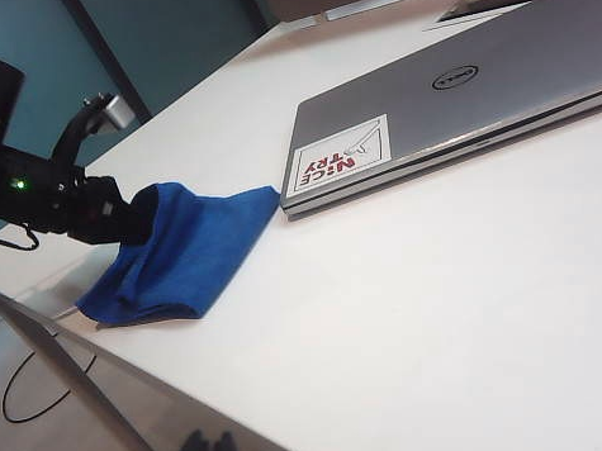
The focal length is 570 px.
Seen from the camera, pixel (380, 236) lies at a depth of 0.405 m.
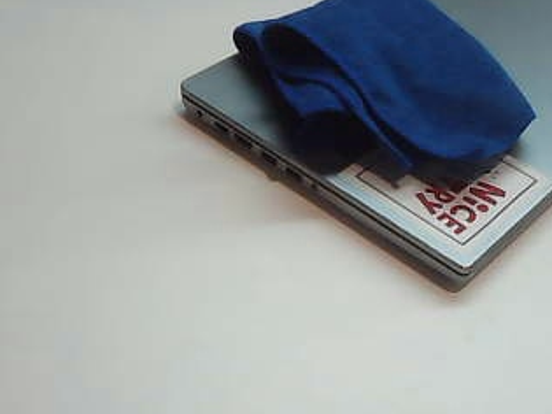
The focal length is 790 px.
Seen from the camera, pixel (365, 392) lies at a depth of 0.372 m.
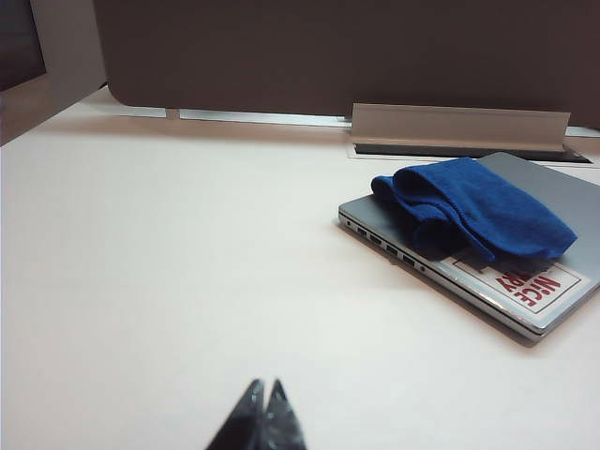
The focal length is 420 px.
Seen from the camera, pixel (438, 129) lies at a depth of 0.731 m.
